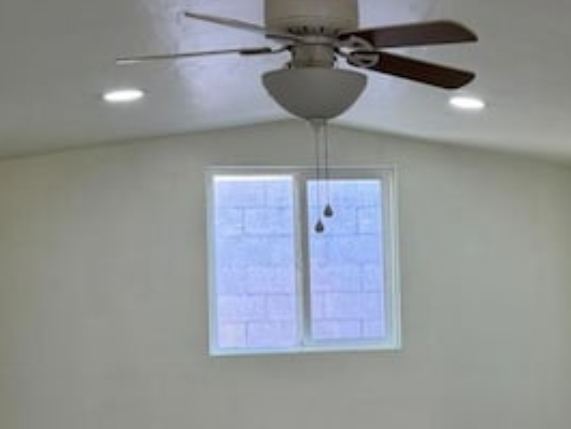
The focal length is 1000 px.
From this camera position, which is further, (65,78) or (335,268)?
(335,268)

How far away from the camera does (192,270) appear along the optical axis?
5085mm

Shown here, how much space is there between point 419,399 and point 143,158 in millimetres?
1841

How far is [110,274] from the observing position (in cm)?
507

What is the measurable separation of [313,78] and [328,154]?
293 cm

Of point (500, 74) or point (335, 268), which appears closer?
point (500, 74)

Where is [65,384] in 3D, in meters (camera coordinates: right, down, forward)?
(-1.06, 0.84, 5.01)

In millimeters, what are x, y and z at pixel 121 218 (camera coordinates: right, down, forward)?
(-796, 29, 5102)

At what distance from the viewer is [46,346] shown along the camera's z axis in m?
5.03

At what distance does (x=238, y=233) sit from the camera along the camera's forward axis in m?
5.17

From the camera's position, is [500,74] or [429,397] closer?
[500,74]

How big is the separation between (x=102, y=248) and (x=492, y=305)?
1.98 m

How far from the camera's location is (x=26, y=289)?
16.6 ft

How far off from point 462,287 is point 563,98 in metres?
1.67

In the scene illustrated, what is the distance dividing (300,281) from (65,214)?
119 centimetres

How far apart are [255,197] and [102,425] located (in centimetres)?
136

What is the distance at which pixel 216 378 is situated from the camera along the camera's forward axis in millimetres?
5030

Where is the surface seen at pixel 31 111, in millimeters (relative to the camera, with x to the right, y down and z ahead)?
(-965, -390, 4065)

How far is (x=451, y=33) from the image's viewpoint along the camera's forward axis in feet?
6.97

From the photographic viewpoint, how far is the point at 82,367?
502 centimetres

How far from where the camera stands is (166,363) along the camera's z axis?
5.03m
